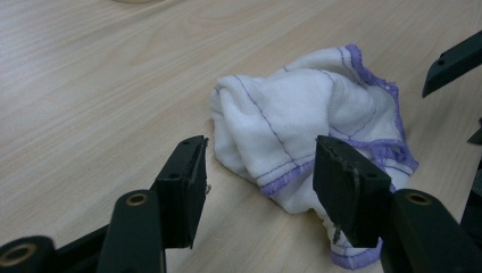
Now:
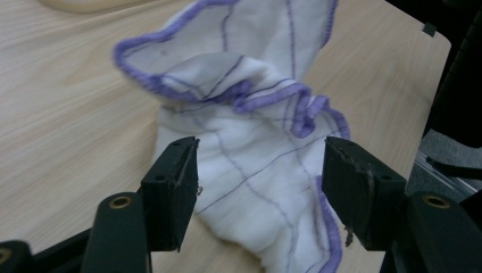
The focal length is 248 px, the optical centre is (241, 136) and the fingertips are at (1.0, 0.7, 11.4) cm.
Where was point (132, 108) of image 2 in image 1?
[192, 83]
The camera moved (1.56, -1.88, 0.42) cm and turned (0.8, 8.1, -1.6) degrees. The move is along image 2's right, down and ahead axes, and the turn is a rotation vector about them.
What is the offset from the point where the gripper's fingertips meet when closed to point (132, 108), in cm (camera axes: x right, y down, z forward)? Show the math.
In image 1: (192, 83)
Lens distortion: small
With the camera's turn undone = (192, 83) rotated by (-0.8, -8.1, 1.6) degrees = (156, 83)
Shift in y = 83 − 108 = -25 px
Pixels from centre = 83 − 136 = -53 px
Depth = (focal length × move down − pixels from centre × move ahead) ÷ shift = (248 × (-1.88) − (-53) × 0.42) ÷ (-25) = (-466.24 − (-22.26)) ÷ (-25) = -443.98 ÷ (-25) = 17.8 cm
Right of the camera = (x − centre x) × depth ÷ focal length = (132 − 241) × 17.8 ÷ 248 = -7.8 cm
Down from the camera = (y − centre y) × depth ÷ focal length = (108 − 136) × 17.8 ÷ 248 = -2.0 cm
Offset = (right, down, depth) − fingertips = (-7.8, -2.0, 17.8) − (1.0, 0.7, 11.4) = (-8.8, -2.7, 6.4) cm
Between the fingers? no
